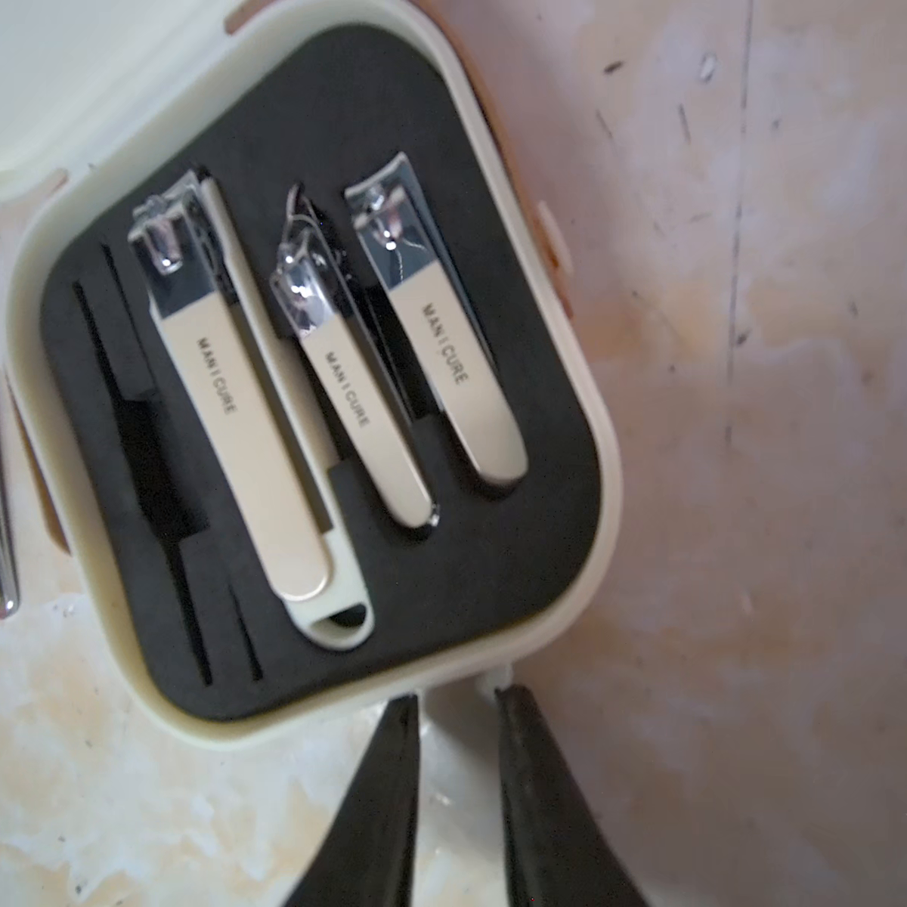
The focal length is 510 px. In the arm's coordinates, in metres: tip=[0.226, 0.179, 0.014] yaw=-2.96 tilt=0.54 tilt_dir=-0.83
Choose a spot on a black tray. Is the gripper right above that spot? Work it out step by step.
Black tray: at (509, 564)
Spot straight below the gripper: (465, 717)
Gap right in the picture ≈ 0.011 m
Gap up in the picture ≈ 0.032 m
Picture right, in the arm's axes = (cos(yaw), sin(yaw)) = (cos(-2.96), sin(-2.96)) = (-0.984, -0.181)
Picture up, in the arm's axes = (-sin(yaw), cos(yaw)) = (0.181, -0.984)
Move = gap right × picture right + gap up × picture up = 0.011 × (-0.984, -0.181) + 0.032 × (0.181, -0.984) = (-0.005, -0.033) m
New position = tip + move = (0.226, 0.179) + (-0.005, -0.033) = (0.221, 0.146) m
Length of the move = √((-0.005)² + (-0.033)²) = 0.033 m
Lined up (within 0.02 m)? 0.033 ≥ 0.02, so no
